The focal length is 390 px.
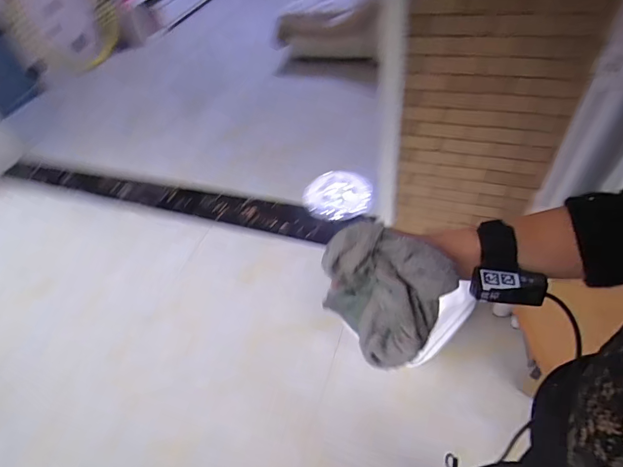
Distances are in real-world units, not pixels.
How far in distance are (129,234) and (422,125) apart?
1682mm

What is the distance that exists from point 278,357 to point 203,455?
15.88 inches

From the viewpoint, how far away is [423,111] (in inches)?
44.61

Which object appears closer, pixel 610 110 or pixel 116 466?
pixel 610 110

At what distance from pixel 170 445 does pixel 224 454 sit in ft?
0.682

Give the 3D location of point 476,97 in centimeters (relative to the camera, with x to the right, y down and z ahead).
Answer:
(44.2, -36.9, 106.5)

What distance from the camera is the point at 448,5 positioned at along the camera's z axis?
3.038 ft

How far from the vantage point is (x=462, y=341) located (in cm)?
134.7

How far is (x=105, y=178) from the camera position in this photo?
248.9 cm

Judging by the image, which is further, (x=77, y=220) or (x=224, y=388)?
(x=77, y=220)

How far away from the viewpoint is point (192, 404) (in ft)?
4.666

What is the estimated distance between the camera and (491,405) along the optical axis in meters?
1.270

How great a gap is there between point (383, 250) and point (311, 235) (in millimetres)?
1387

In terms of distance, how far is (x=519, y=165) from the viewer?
1.173 metres

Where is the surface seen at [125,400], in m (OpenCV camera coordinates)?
(-0.744, 0.664, 1.564)

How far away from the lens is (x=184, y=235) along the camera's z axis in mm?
1918

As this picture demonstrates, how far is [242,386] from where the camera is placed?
4.720 feet

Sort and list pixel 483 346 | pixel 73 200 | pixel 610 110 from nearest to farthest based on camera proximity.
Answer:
pixel 610 110, pixel 483 346, pixel 73 200

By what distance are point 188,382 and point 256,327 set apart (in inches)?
12.82

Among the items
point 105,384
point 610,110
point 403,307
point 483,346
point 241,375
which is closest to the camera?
point 403,307

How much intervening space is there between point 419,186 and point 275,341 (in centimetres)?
80.1

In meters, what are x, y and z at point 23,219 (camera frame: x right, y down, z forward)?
(-1.644, -0.079, 2.158)

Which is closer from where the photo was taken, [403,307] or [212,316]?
[403,307]
